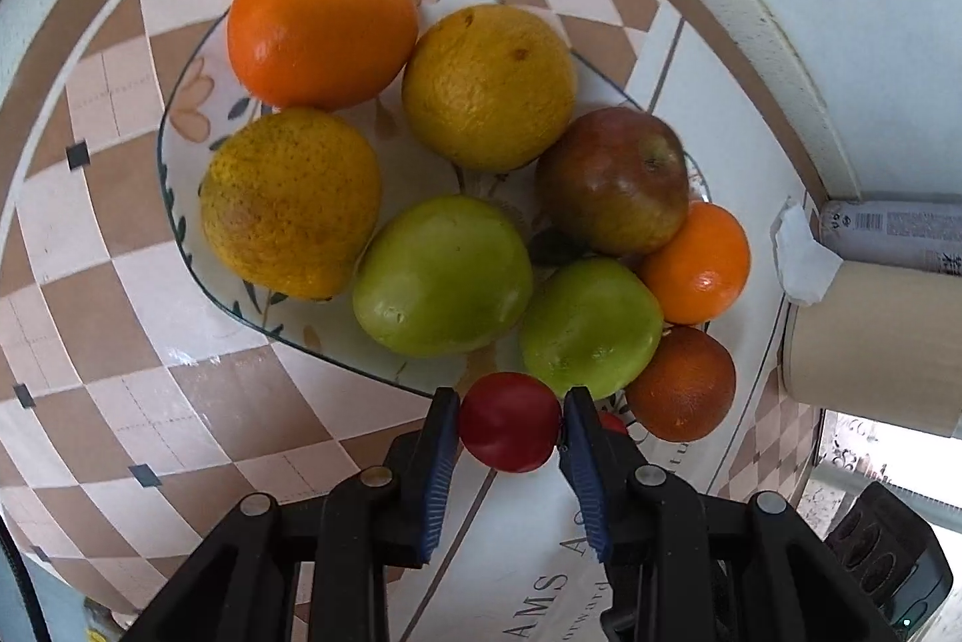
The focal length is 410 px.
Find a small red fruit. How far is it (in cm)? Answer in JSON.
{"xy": [510, 422], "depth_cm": 11.0}
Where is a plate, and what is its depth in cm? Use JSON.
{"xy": [173, 152], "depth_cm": 9.5}
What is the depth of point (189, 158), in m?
0.101
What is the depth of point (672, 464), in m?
0.262
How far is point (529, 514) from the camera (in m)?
0.208
